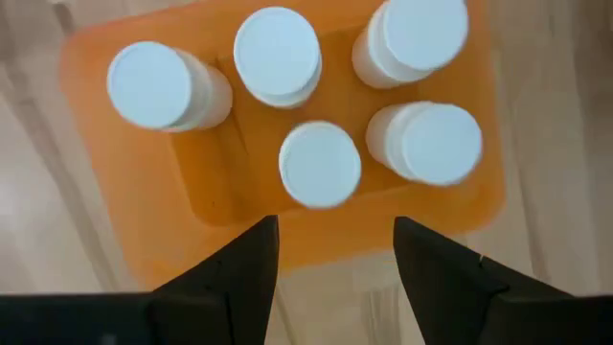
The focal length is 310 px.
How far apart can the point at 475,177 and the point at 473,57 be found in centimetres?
7.9

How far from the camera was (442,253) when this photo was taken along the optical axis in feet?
0.250

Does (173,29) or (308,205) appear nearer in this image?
(308,205)

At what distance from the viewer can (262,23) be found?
0.415ft

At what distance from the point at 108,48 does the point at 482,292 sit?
9.17 inches

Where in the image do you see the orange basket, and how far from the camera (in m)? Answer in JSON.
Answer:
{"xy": [144, 182], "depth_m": 0.210}

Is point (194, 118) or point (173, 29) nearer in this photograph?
point (194, 118)

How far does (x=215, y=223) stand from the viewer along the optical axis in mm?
215

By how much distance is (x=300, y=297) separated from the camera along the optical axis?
0.746ft

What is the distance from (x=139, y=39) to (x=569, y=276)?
34.3 cm

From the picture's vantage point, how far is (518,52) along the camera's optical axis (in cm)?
19.9

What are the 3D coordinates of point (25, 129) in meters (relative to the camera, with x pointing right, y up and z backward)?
(-0.186, 0.030, -0.201)

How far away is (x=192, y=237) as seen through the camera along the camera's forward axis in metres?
0.217

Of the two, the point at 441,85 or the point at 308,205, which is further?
the point at 441,85

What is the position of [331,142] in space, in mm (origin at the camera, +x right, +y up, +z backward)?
(10, 15, -136)

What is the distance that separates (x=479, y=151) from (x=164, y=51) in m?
0.142

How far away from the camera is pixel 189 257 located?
220 millimetres

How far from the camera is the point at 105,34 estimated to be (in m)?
0.192
